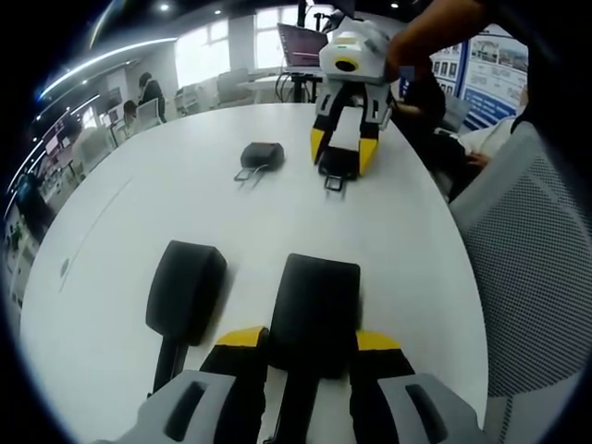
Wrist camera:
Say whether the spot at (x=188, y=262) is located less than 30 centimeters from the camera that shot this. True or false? true
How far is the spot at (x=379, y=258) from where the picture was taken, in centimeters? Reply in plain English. The spot at (x=379, y=258) sits 16.0 centimeters from the camera.
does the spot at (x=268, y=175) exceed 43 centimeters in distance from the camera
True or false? false
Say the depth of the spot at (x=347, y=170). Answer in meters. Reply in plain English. The distance from the camera to the spot at (x=347, y=170) is 0.225 meters.
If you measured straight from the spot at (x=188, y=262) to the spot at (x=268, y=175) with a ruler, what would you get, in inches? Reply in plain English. The distance from the spot at (x=188, y=262) to the spot at (x=268, y=175) is 6.2 inches.
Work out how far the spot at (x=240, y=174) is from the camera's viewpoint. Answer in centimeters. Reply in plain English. From where the picture was taken, the spot at (x=240, y=174) is about 24.5 centimeters away.
